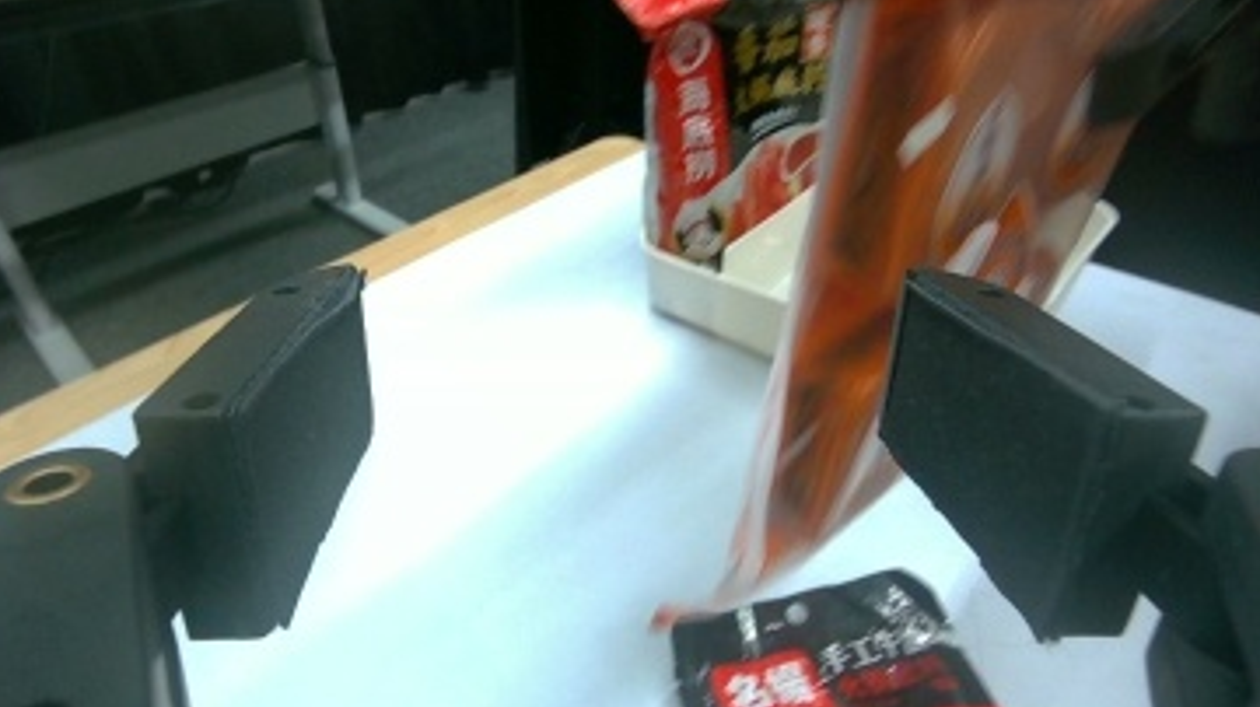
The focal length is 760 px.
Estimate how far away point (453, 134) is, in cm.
240.6
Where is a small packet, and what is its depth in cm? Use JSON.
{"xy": [824, 673], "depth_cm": 29.1}
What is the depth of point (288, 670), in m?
0.30
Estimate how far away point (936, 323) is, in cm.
9.6
